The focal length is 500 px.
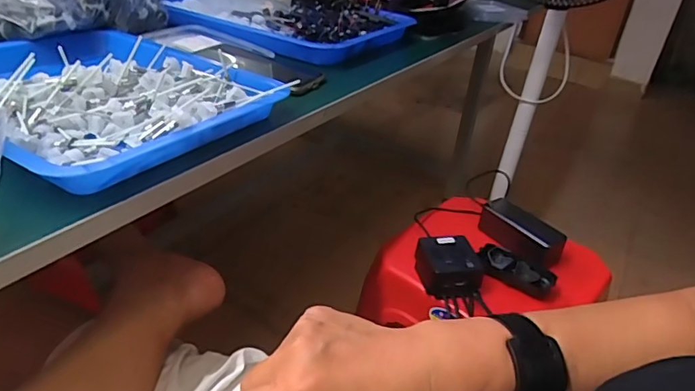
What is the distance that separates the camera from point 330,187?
1676 millimetres

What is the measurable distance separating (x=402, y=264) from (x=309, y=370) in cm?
46.2

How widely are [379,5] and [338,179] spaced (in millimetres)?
882

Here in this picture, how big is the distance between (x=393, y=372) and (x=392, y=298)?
0.451 m

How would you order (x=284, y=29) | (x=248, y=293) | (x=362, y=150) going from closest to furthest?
(x=284, y=29) < (x=248, y=293) < (x=362, y=150)

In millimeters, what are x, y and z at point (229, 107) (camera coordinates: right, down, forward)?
(-109, -82, 461)

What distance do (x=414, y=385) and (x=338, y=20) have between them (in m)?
0.578

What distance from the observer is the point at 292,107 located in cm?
55.8

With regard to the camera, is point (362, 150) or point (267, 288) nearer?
point (267, 288)

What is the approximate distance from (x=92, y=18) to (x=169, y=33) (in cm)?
11.8

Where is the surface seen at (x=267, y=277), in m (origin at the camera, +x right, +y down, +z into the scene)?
(-0.212, 0.218, 1.340)

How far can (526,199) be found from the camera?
1.970 meters

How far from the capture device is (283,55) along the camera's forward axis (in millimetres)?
694

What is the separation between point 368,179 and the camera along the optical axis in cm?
170.7

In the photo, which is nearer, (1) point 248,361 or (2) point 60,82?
(2) point 60,82

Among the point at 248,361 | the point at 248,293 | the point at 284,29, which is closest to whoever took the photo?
the point at 248,361

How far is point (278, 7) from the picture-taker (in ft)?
2.433

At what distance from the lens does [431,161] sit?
1.855 metres

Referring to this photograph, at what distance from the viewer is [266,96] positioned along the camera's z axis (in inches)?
19.50

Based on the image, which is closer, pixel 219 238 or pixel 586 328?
pixel 586 328

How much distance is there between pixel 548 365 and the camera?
0.998 feet

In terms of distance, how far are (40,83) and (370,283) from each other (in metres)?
0.510

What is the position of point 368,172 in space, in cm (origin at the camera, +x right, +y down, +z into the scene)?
(7.4, -7.8, 170.7)
